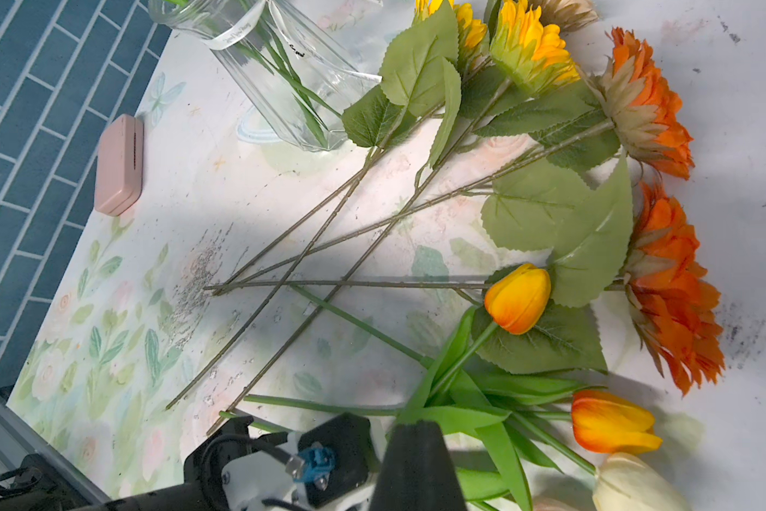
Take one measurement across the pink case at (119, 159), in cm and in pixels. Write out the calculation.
Actual span ≈ 15.9 cm
Edge pixels: (116, 214), (123, 114)
Apparent span = √((123 - 116)² + (214 - 114)²) = 100 px
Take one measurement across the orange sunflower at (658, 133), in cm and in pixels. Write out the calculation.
Actual span ≈ 9.0 cm
Edge pixels: (613, 51), (683, 178)
Apparent span = √((683 - 613)² + (178 - 51)²) = 145 px
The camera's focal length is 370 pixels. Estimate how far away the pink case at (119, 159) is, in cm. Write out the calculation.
Depth = focal length × actual span / apparent span = 370 × 15.9 / 100 = 58.8 cm
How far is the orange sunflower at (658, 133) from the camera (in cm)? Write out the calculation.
Depth = focal length × actual span / apparent span = 370 × 9.0 / 145 = 23.0 cm
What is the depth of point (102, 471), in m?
0.410
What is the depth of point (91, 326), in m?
0.506
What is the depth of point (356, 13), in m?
0.473
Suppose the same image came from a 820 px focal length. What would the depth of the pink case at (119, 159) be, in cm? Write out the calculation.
Depth = focal length × actual span / apparent span = 820 × 15.9 / 100 = 130.4 cm
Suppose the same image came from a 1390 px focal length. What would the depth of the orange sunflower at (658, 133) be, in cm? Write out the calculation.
Depth = focal length × actual span / apparent span = 1390 × 9.0 / 145 = 86.3 cm
